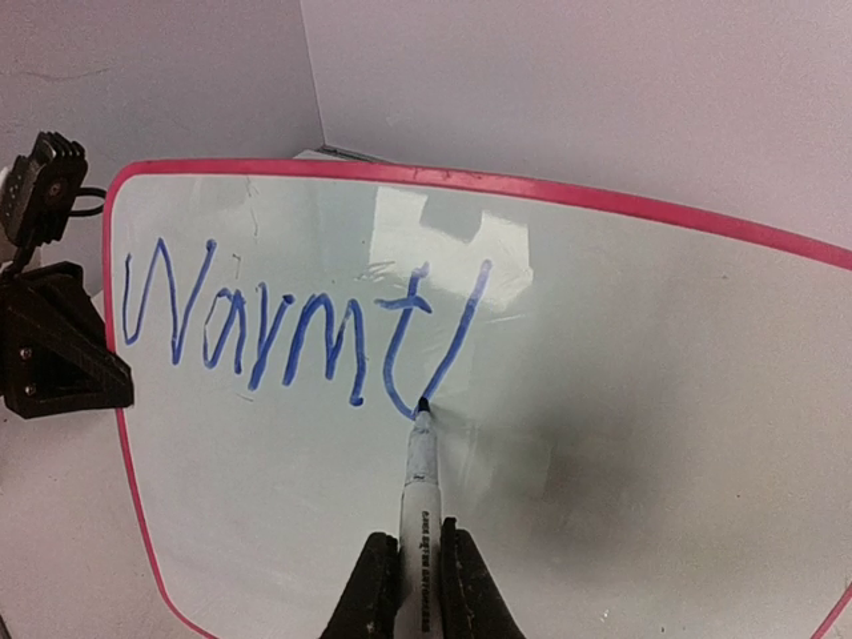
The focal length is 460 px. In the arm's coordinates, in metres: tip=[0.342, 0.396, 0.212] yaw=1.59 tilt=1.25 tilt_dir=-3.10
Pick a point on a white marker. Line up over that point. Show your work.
White marker: at (418, 618)
Where the gripper would land: (425, 549)
Error right in the picture ≈ 0.000 m
Error up in the picture ≈ -0.018 m
Picture right, in the arm's axes = (cos(yaw), sin(yaw)) = (cos(1.59), sin(1.59)) = (-0.019, 1.000)
Picture up, in the arm's axes = (-sin(yaw), cos(yaw)) = (-1.000, -0.019)
Move = error right * picture right + error up * picture up = 0.000 * (-0.019, 1.000) + (-0.018) * (-1.000, -0.019) = (0.018, 0.000) m
Goal = tip + move = (0.342, 0.396) + (0.018, 0.000) = (0.360, 0.396) m
Distance to move = sqrt(0.018^2 + 0.000^2) = 0.018 m
Lined up before the move (within 0.02 m)? 0.018 < 0.02, so yes
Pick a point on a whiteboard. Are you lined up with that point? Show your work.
Whiteboard: at (631, 362)
Where the gripper would land: (425, 549)
Error right in the picture ≈ 0.060 m
Error up in the picture ≈ 0.046 m
Picture right, in the arm's axes = (cos(yaw), sin(yaw)) = (cos(1.59), sin(1.59)) = (-0.019, 1.000)
Picture up, in the arm's axes = (-sin(yaw), cos(yaw)) = (-1.000, -0.019)
Move = error right * picture right + error up * picture up = 0.060 * (-0.019, 1.000) + 0.046 * (-1.000, -0.019) = (-0.047, 0.059) m
Goal = tip + move = (0.342, 0.396) + (-0.047, 0.059) = (0.295, 0.455) m
Distance to move = sqrt((-0.047)^2 + 0.059^2) = 0.075 m
Lined up (within 0.02 m)? 0.075 >= 0.02, so no
